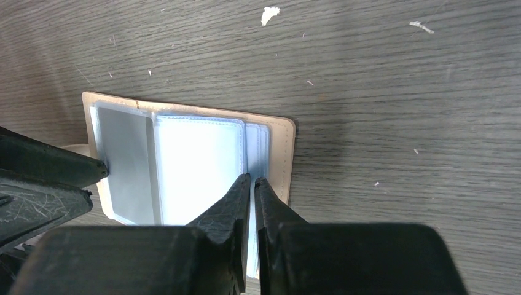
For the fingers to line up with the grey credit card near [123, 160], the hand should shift 9.3 centimetres to the left.
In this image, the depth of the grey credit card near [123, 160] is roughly 19.0 centimetres.
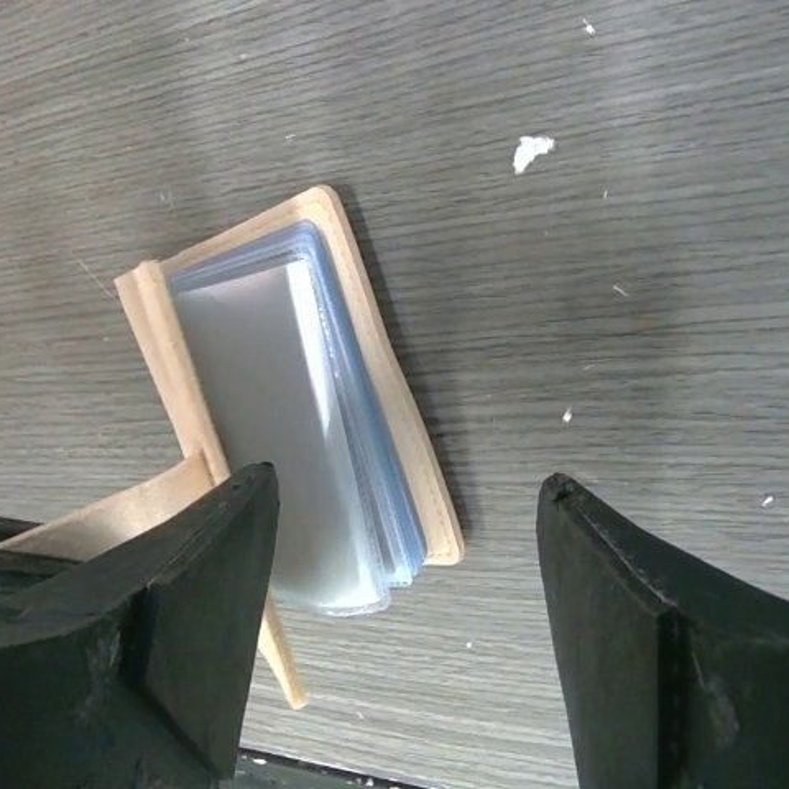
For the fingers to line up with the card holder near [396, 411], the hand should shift 0.2 centimetres to the left.
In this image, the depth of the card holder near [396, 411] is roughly 17.5 centimetres.
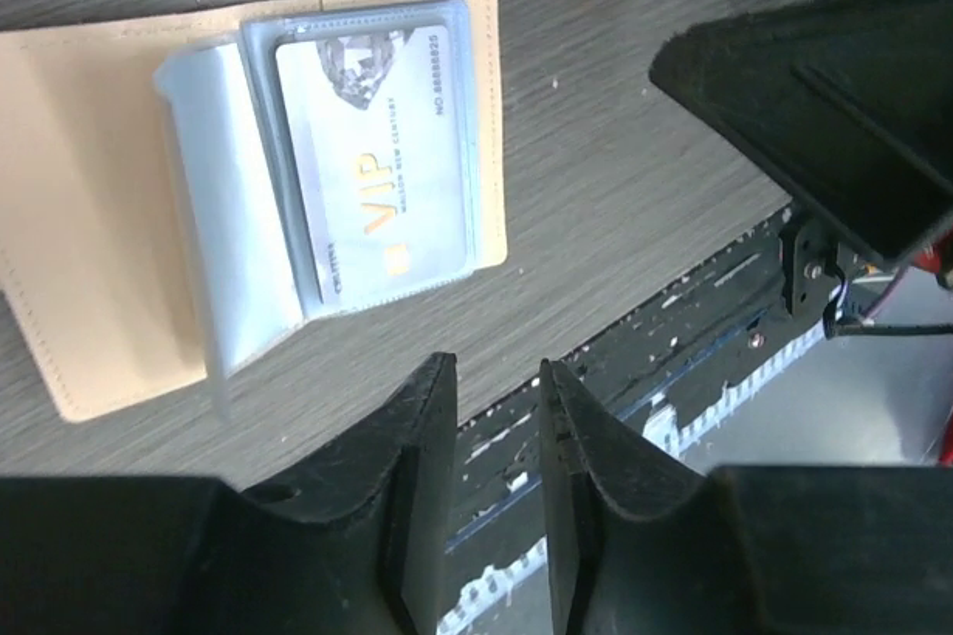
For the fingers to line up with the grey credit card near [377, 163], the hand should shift 3.8 centimetres to the left.
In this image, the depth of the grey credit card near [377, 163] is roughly 21.3 centimetres.
